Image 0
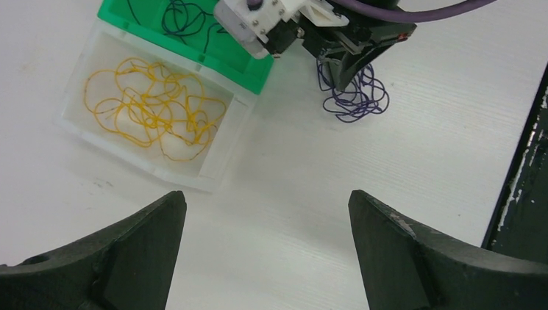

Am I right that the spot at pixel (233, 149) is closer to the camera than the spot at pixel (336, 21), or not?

No

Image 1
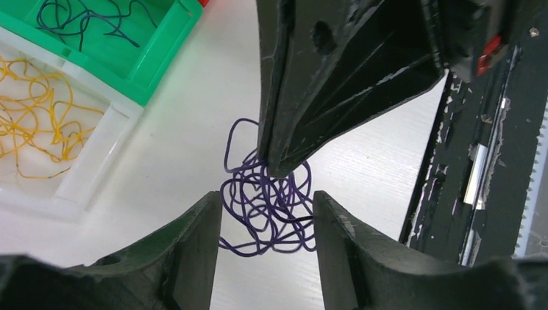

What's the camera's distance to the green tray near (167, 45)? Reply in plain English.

The green tray near (167, 45) has a depth from the camera of 30.8 cm.

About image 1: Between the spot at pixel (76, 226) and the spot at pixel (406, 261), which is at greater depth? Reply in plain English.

Of the spot at pixel (76, 226) and the spot at pixel (406, 261), the camera is farther from the spot at pixel (76, 226).

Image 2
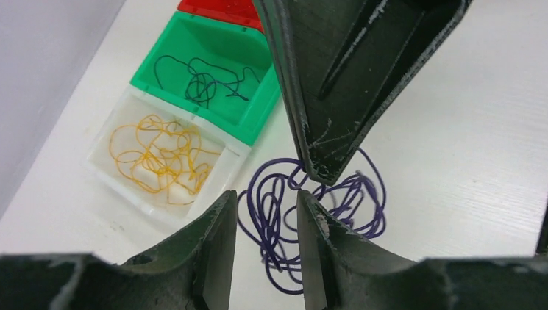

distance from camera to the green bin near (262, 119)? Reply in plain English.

In camera coordinates, the green bin near (262, 119) has a depth of 37.9 cm.

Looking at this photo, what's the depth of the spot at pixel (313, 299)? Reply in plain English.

As far as I can tell, the spot at pixel (313, 299) is 9.1 cm from the camera.

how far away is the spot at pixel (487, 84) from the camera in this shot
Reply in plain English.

In this image, the depth of the spot at pixel (487, 84) is roughly 33.8 cm.

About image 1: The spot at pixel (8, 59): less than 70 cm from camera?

Yes

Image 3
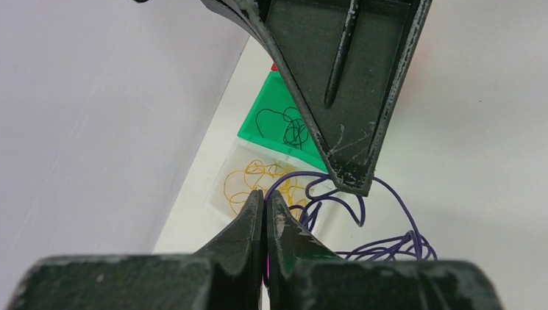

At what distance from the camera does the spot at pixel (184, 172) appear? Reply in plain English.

The range from the camera to the spot at pixel (184, 172) is 71.7 cm.

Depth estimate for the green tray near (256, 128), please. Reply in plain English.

The green tray near (256, 128) has a depth from the camera of 50.2 cm.

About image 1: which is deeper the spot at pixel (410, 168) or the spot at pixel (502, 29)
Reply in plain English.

Comparing how far the spot at pixel (410, 168) and the spot at pixel (502, 29) are from the camera, the farther is the spot at pixel (410, 168).

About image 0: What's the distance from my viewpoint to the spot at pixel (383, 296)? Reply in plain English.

Seen from the camera, the spot at pixel (383, 296) lies at a depth of 10.5 cm.

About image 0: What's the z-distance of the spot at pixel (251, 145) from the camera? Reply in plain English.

Measured from the camera, the spot at pixel (251, 145) is 38.6 cm away.

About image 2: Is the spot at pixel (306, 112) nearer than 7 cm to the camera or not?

No

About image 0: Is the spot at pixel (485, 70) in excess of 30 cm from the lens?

Yes

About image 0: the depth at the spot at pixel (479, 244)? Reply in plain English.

The distance between the lens and the spot at pixel (479, 244) is 35.7 cm.

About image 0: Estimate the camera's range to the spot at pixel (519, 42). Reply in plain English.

The spot at pixel (519, 42) is at a depth of 35.6 cm.

